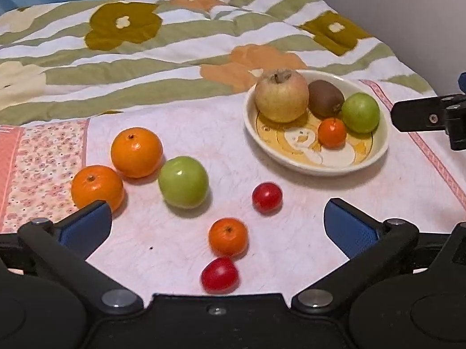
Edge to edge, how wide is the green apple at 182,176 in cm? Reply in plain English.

Something like 5.0cm.

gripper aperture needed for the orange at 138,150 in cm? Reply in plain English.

Roughly 5.9cm.

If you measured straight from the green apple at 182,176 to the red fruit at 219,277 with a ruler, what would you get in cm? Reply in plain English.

Straight line: 10.5cm.

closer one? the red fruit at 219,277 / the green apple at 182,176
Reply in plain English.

It's the red fruit.

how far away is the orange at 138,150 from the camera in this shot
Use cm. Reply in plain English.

Approximately 35.9cm.

